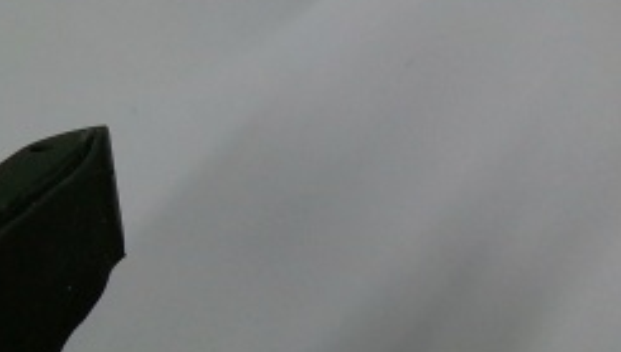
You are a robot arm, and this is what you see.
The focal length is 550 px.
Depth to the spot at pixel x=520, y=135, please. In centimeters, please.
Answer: around 19.3 cm
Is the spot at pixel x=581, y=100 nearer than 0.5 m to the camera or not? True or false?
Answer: true
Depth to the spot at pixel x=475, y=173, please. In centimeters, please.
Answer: around 18.9 cm
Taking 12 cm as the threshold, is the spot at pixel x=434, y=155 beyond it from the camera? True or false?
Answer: true
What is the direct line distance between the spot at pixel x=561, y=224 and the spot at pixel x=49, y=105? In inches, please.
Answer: around 7.7 in
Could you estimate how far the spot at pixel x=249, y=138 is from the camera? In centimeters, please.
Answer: around 20.4 cm
